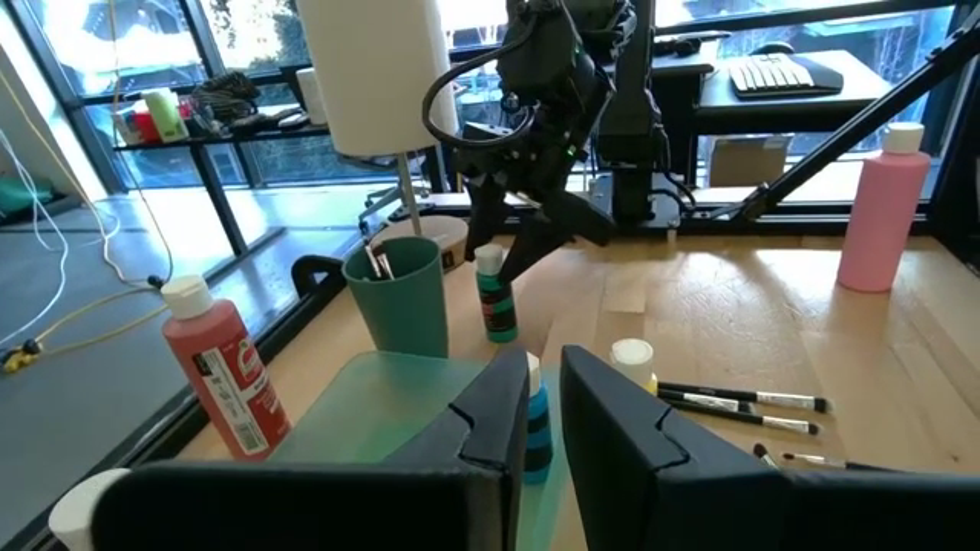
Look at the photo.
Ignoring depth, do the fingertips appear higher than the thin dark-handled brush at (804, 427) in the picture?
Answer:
yes
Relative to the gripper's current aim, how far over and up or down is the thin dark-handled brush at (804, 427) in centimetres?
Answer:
right by 22cm and down by 17cm
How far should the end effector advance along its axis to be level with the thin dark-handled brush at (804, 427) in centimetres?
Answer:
21cm
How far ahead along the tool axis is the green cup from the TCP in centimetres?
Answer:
28cm
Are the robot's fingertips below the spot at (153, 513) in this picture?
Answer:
no
